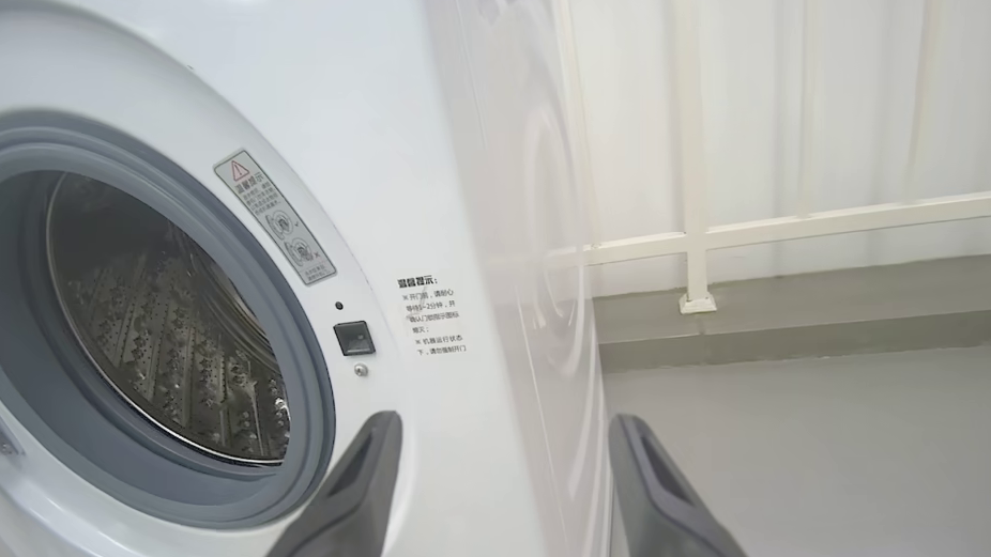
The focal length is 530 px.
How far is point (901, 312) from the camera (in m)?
0.91
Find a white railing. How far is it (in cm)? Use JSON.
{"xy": [644, 248], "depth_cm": 100.0}
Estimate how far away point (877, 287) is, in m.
1.00
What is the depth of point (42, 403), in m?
0.43
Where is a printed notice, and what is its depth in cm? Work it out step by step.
Position in the image: (240, 173)
Edge pixels: (228, 158), (325, 278)
Apparent size = sqrt((325 - 228)**2 + (278 - 158)**2) = 154 px
Physical size ~ 8.1 cm
Distance = focal length * physical size / apparent size = 530 * 8.1 / 154 = 27.9 cm
